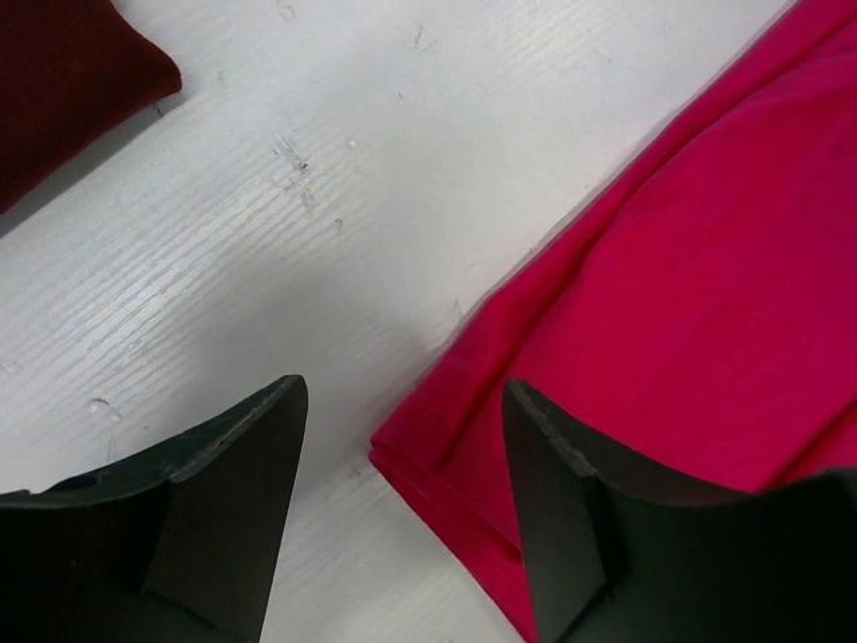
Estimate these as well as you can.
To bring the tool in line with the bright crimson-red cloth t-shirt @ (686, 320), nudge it right.
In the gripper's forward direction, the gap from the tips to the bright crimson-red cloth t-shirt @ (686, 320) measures 0.054 m.
